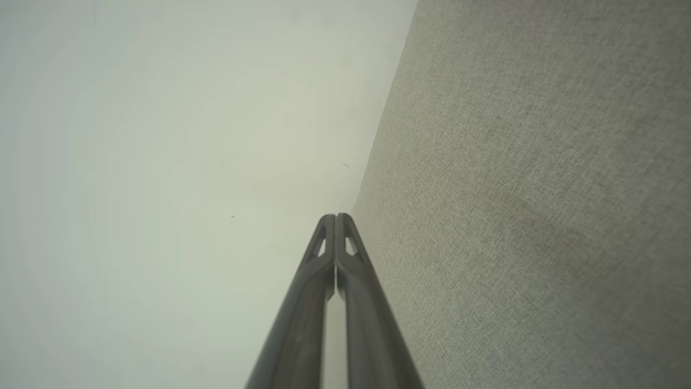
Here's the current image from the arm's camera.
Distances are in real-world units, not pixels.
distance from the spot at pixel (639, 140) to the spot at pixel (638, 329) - 0.08 m
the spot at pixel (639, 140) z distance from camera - 0.10 m
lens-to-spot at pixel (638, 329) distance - 0.10 m
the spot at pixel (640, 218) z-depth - 0.10 m
